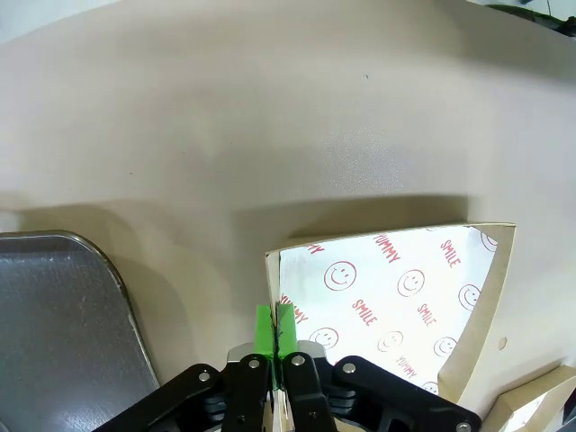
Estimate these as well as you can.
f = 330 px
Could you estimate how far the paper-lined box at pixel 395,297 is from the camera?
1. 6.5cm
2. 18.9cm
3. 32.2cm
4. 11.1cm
2

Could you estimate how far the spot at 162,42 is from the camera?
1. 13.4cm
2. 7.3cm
1

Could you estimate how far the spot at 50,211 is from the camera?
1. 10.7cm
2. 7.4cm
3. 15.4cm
3

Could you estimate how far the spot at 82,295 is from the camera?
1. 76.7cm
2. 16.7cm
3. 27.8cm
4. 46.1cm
2

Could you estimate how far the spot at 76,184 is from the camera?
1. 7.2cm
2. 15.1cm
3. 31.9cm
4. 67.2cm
2

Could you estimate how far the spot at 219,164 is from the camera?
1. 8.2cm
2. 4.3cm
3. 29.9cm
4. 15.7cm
4

